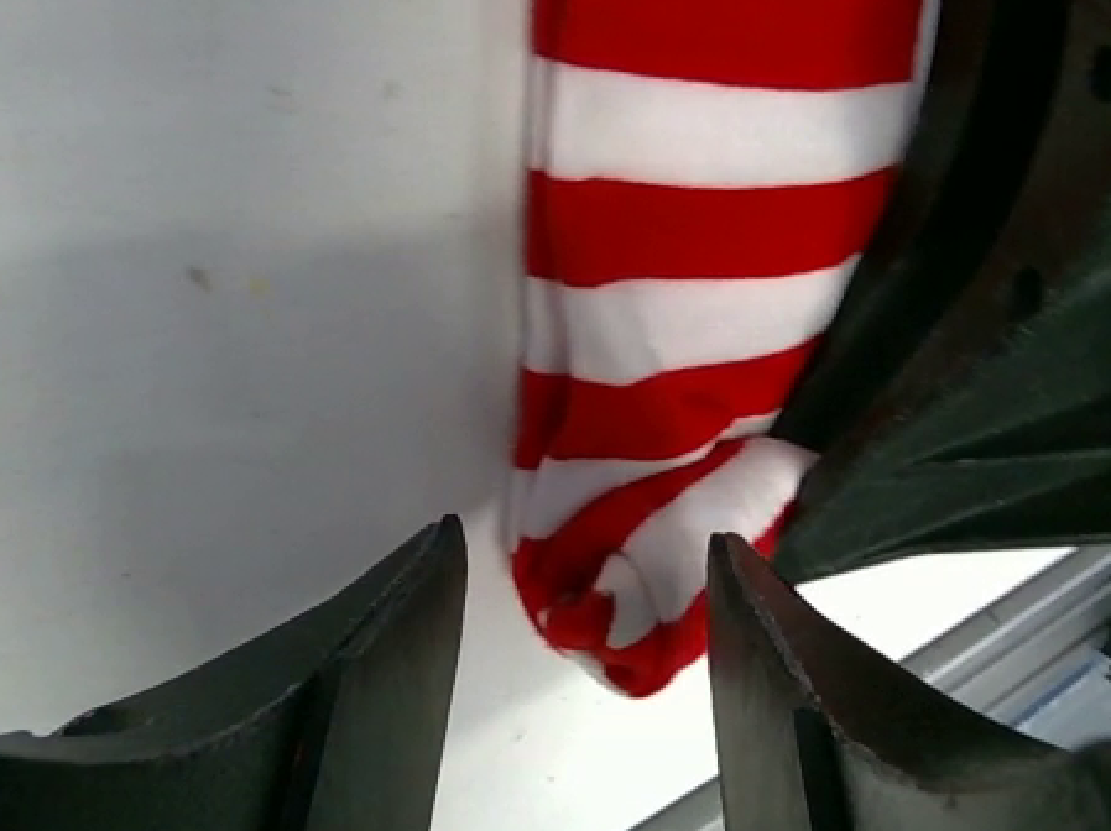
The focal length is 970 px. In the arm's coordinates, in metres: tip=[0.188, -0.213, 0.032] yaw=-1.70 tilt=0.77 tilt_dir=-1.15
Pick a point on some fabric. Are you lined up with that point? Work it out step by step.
Fabric: at (733, 6)
Spot straight below the gripper: (494, 480)
Offset right in the image ≈ 0.040 m
Offset up in the image ≈ 0.074 m
Image right, in the arm's axes = (cos(yaw), sin(yaw)) = (cos(-1.70), sin(-1.70)) = (-0.129, -0.992)
Image up, in the arm's axes = (-sin(yaw), cos(yaw)) = (0.992, -0.129)
Move = offset right × image right + offset up × image up = 0.040 × (-0.129, -0.992) + 0.074 × (0.992, -0.129) = (0.068, -0.049) m
New position = tip + move = (0.188, -0.213) + (0.068, -0.049) = (0.256, -0.262) m
Distance to move = √(0.068² + (-0.049)²) = 0.084 m
Lined up (within 0.02 m)? 0.084 ≥ 0.02, so no
